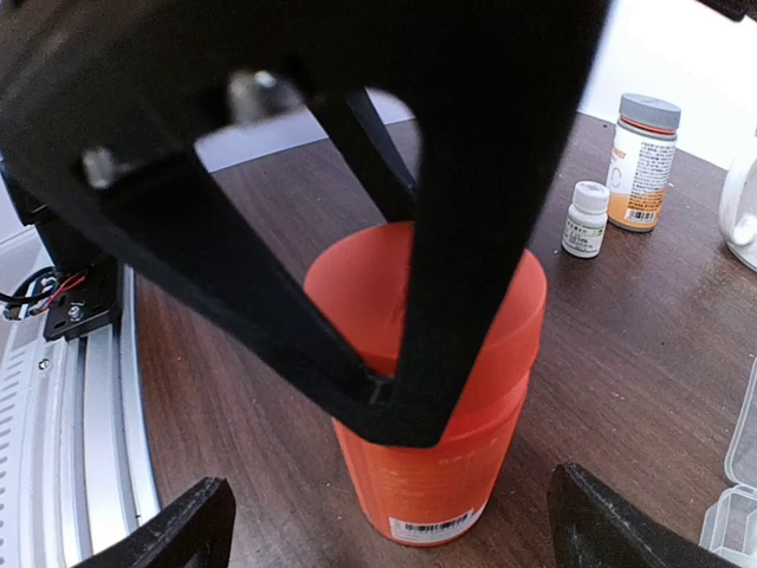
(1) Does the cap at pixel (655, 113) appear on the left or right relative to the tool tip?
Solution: right
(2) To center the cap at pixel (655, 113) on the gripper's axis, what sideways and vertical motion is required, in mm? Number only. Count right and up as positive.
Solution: (197, 108)
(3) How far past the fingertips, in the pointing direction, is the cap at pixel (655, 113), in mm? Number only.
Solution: 198
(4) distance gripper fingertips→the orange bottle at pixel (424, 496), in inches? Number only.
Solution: 0.4
